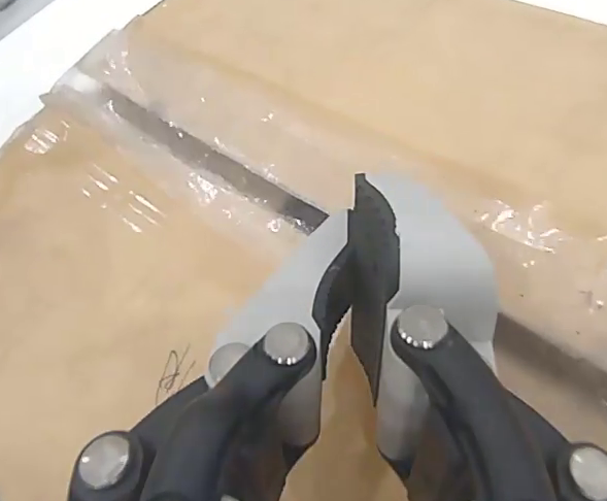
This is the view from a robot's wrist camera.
Prompt: Which is at a greater distance from the camera, the surface at <554, 343> or the surface at <432, 59>?
Response: the surface at <432, 59>

Prompt: Range to the surface at <236, 379> in inches? No need to be exact.
Response: approx. 3 inches

Prompt: Checking: how far is the surface at <401, 253> from my camera right now in inches? No need to be exact.
Response: approx. 4 inches

Prompt: distance camera the surface at <14, 293>
Measure in inches. No need to be exact.
Response: approx. 7 inches

Prompt: What's the depth to the surface at <104, 287> in inches? No need to be exact.
Response: approx. 7 inches

Prompt: Give the 3D distance separating the surface at <432, 59> and the surface at <104, 287>. Measure in inches. No need to be exact.
Response: approx. 6 inches

Prompt: distance from camera to the surface at <177, 374> in inches? No need to be exact.
Response: approx. 6 inches

Prompt: Next, the distance between the surface at <177, 374> and the surface at <236, 379>. Measure in inches. No need to be exact.
Response: approx. 3 inches

